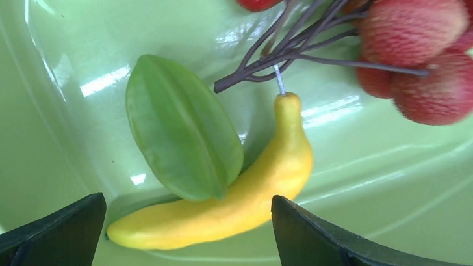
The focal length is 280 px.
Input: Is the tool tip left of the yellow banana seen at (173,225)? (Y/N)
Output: N.
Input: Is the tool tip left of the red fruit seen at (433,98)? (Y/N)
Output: Y.
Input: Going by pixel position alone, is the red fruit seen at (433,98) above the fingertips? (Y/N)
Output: Y.
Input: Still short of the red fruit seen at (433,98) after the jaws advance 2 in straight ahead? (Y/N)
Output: N.
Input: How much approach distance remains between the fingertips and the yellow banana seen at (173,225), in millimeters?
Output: 12 mm.
